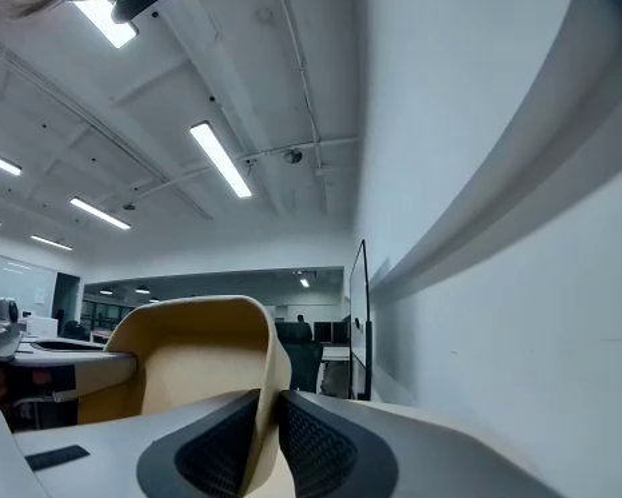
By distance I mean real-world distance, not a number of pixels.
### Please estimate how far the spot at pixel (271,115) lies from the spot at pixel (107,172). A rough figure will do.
About 296 centimetres.

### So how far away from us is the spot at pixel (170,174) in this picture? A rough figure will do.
Roughly 275 centimetres.

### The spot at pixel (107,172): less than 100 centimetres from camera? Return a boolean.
False

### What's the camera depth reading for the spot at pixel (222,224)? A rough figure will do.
It's roughly 400 centimetres from the lens.

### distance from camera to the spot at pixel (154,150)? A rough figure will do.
Looks like 227 centimetres.

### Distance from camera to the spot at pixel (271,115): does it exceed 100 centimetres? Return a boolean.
True

